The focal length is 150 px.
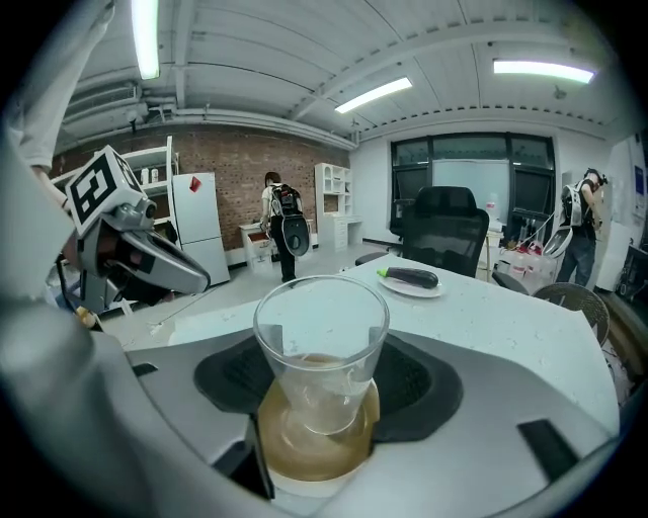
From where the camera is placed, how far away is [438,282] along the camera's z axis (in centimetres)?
35.7

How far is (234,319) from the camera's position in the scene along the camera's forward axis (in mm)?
266

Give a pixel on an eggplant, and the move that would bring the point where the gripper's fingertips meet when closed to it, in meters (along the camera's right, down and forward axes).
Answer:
[411, 275], offset (0.230, 0.007, 0.264)

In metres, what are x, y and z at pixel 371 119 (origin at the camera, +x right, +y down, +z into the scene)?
(0.953, -2.868, 2.617)

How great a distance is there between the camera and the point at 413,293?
32.5 centimetres

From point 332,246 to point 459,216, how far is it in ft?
8.662

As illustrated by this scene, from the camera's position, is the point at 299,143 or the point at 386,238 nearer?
the point at 299,143

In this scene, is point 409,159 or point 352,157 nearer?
point 409,159

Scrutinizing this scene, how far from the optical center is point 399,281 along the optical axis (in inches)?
15.36

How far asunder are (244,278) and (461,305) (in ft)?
7.967

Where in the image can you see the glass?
[320,344]

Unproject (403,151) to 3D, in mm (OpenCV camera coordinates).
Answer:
(1806, -2400, 3002)

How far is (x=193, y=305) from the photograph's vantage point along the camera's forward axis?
143.2 centimetres

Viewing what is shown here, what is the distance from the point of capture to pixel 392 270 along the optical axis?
39.5 centimetres

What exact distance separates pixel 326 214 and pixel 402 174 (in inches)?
81.01

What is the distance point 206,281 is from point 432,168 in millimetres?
3888

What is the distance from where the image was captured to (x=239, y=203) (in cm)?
238.7

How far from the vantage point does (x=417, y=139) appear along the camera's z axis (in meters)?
2.678

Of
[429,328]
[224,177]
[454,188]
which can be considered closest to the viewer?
[429,328]

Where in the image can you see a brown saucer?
(303, 460)
